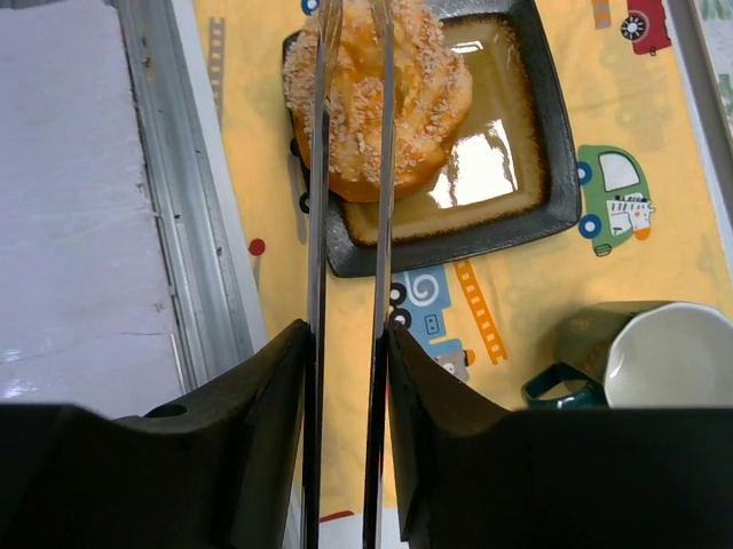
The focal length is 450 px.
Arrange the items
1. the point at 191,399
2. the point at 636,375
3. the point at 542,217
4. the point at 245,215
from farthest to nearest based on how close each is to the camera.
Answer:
the point at 245,215
the point at 542,217
the point at 636,375
the point at 191,399

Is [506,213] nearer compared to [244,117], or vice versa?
[506,213]

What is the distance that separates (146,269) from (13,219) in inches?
4.79

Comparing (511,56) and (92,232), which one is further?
(92,232)

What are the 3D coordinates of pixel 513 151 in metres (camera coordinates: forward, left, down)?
(0.346, -0.114, -0.101)

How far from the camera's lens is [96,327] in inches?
14.36

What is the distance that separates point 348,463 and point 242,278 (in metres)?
0.17

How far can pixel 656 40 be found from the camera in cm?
35.0

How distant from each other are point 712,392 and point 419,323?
189 mm

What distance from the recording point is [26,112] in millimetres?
369

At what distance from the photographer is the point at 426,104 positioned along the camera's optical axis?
0.873 feet

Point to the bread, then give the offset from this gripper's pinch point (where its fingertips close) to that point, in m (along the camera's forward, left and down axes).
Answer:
(401,109), offset (0.121, -0.027, -0.121)

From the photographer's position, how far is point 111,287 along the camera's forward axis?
1.196 feet

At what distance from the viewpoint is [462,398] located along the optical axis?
0.09 meters

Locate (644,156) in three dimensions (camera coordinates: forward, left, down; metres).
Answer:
(0.350, -0.219, -0.099)

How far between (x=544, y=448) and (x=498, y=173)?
0.34 m

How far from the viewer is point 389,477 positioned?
0.36 meters

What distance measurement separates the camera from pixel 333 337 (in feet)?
1.18
